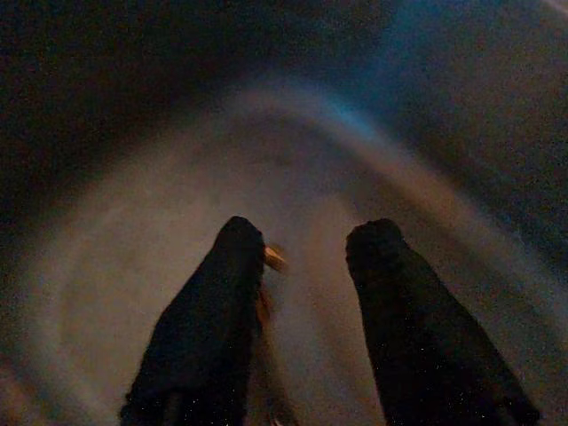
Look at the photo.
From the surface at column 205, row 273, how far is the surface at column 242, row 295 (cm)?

The direct distance between the surface at column 205, row 273 and the surface at column 242, row 295 works out to 0.9 cm.

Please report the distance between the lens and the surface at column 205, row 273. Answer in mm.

In this image, the depth of the surface at column 205, row 273 is roughly 72 mm.

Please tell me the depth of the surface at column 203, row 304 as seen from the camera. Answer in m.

Along the camera's viewing axis, the surface at column 203, row 304 is 0.064 m out.

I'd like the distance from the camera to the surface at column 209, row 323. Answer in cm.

Seen from the camera, the surface at column 209, row 323 lies at a depth of 6.1 cm.

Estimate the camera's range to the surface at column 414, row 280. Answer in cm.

From where the picture was taken, the surface at column 414, row 280 is about 7.2 cm away.

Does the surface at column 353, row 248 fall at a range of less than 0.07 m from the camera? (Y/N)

N

